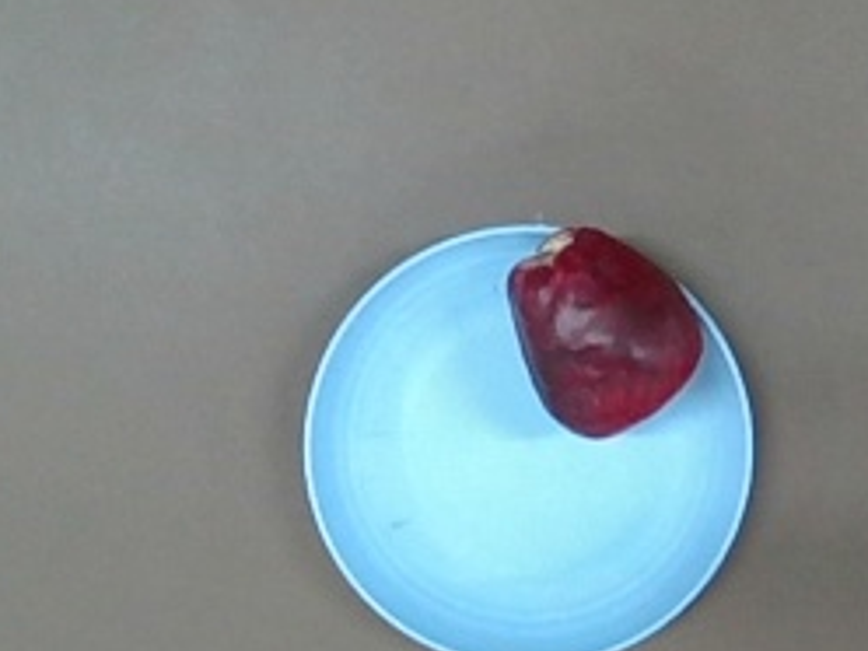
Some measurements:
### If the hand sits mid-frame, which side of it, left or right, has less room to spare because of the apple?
Right

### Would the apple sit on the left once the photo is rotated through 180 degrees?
Yes

